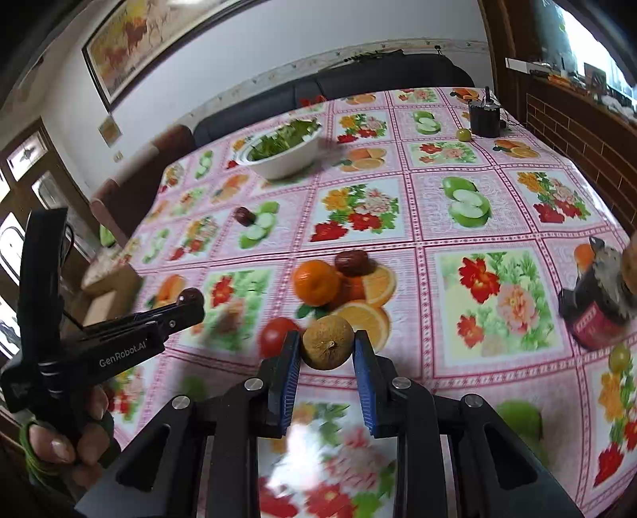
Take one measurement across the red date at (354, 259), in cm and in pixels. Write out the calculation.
True size ≈ 2.2 cm
Edge pixels: (353, 250), (356, 276)
Size in the image = sqrt((356 - 353)^2 + (276 - 250)^2) = 26 px
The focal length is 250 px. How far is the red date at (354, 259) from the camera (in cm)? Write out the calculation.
Distance from the camera = focal length * true size / size in the image = 250 * 2.2 / 26 = 21.2 cm
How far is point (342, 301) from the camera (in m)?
0.195
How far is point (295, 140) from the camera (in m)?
0.333
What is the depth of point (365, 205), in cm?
26.3
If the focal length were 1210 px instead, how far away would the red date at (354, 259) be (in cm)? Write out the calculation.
Distance from the camera = focal length * true size / size in the image = 1210 * 2.2 / 26 = 102.4 cm
